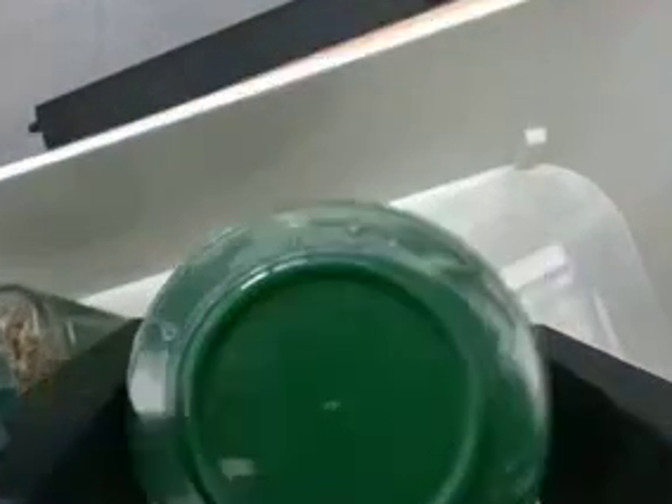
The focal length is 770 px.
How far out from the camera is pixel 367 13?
578 millimetres

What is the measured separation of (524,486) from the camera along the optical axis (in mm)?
82

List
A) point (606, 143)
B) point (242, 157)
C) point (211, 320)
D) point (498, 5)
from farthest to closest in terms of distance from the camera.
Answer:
point (606, 143) → point (242, 157) → point (498, 5) → point (211, 320)

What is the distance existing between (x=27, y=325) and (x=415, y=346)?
2.59 inches

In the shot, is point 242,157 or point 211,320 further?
point 242,157

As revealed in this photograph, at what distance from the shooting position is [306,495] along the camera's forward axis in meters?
0.078

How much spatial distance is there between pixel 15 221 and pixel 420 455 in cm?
9.6

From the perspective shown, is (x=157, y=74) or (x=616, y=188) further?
(x=157, y=74)

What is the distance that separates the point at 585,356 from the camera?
9.6cm

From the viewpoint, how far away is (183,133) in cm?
12.7

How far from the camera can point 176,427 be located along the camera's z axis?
79 millimetres

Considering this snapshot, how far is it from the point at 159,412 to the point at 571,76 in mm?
109

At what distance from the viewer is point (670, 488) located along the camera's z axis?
0.074m

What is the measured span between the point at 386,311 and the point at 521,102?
9.6cm

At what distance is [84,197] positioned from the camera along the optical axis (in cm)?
13.9

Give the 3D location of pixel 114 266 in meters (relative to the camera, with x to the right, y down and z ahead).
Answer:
(-0.054, 0.003, 0.183)

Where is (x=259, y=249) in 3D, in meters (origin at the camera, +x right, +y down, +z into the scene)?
(-0.008, 0.000, 0.081)

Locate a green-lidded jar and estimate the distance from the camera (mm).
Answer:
(337,412), 78 mm
